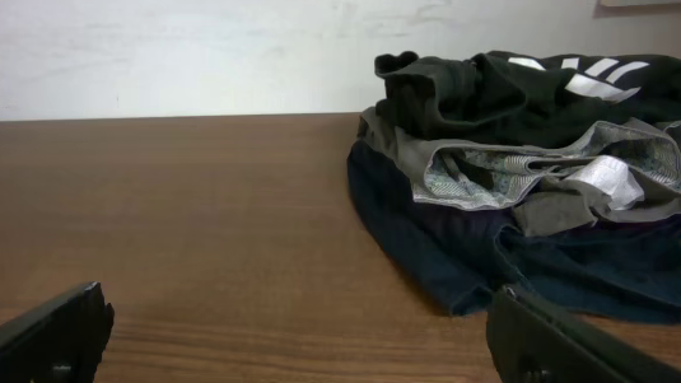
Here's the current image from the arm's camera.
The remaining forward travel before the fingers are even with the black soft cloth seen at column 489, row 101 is 21.6 cm.
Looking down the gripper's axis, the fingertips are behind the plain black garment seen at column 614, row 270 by 16.4 cm.
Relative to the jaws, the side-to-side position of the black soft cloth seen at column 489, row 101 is 13.7 cm to the right.
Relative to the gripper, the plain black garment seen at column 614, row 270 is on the right.
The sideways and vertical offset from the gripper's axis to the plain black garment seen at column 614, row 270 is 22.8 cm to the right and 12.9 cm down.
